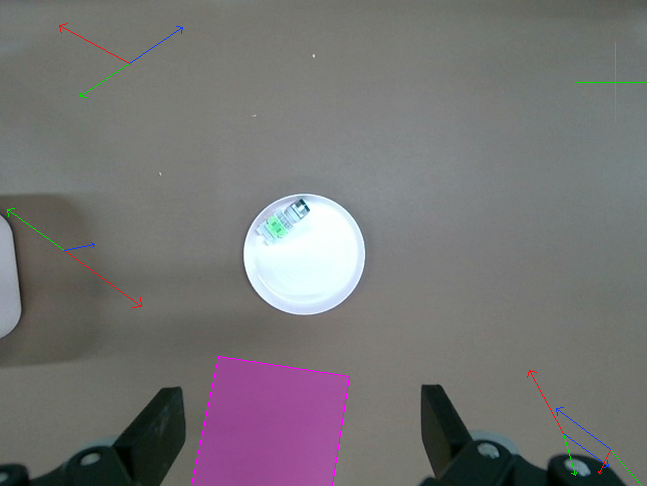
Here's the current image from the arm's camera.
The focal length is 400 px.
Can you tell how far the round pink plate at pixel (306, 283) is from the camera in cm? Approximately 63.0 centimetres.
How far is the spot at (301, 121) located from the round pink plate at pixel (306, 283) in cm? Approximately 25.0 centimetres.
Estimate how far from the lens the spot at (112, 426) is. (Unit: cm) Approximately 62.9 centimetres.
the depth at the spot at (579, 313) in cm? Approximately 66.2 centimetres.
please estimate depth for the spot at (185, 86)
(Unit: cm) Approximately 60.7 centimetres.
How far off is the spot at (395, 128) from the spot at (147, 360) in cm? Approximately 53.0 centimetres.
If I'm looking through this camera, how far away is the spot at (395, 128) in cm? Approximately 62.8 centimetres.
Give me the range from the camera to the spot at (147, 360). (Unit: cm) Approximately 62.6 centimetres.
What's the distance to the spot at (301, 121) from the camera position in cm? Approximately 61.9 centimetres.
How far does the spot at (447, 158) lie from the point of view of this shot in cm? Approximately 63.5 centimetres.
